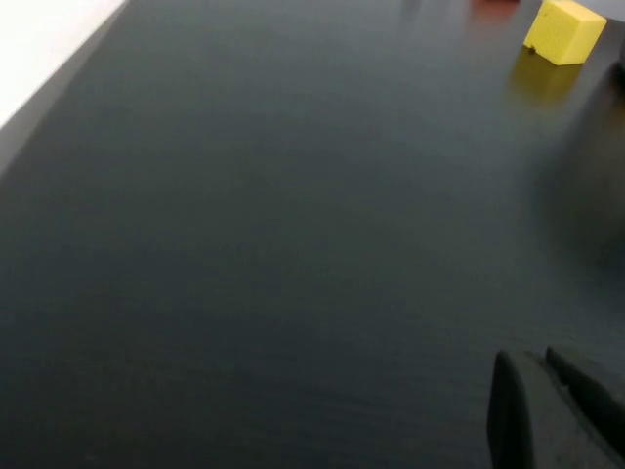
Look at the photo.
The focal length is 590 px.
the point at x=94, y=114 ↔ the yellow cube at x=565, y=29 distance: 34.6 centimetres
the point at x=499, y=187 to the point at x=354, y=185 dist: 7.7 centimetres
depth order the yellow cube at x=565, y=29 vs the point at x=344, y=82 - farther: the yellow cube at x=565, y=29
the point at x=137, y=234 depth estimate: 20.5 centimetres
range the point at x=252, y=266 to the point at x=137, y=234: 4.1 centimetres
